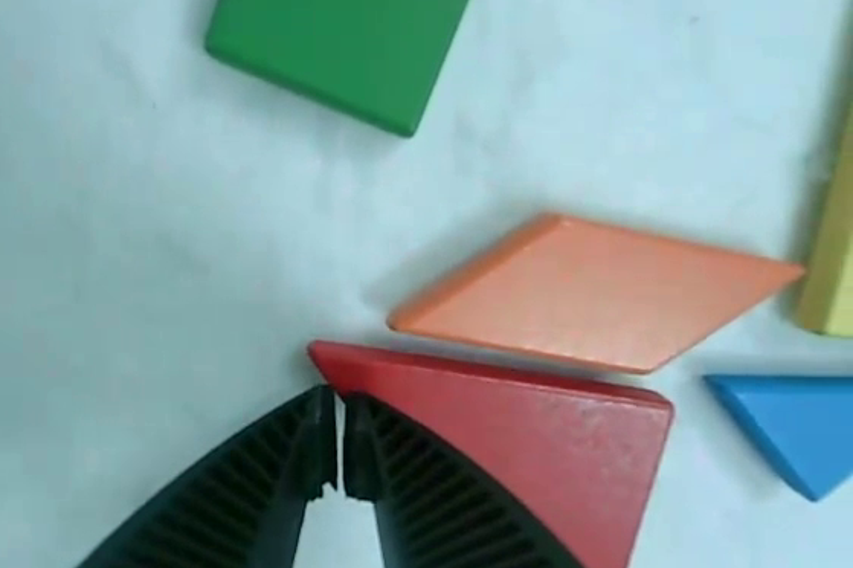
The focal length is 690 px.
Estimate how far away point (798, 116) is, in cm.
13.5
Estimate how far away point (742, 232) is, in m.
0.139
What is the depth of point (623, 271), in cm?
13.5
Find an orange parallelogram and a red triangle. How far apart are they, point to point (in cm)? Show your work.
Orange parallelogram: pixel (595, 289), depth ≈ 13.6 cm
Red triangle: pixel (533, 451), depth ≈ 14.3 cm
Offset in the image plane ≈ 3.5 cm
Depth offset = 14.3 - 13.6 = 0.7 cm
Distance = √(offset in the image plane² + depth offset²) = √(3.5² + 0.7²) = 3.6 cm
